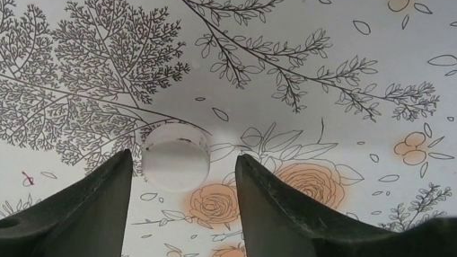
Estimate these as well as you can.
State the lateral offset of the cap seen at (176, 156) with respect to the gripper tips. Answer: left: 2 mm
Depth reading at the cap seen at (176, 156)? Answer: 137 mm
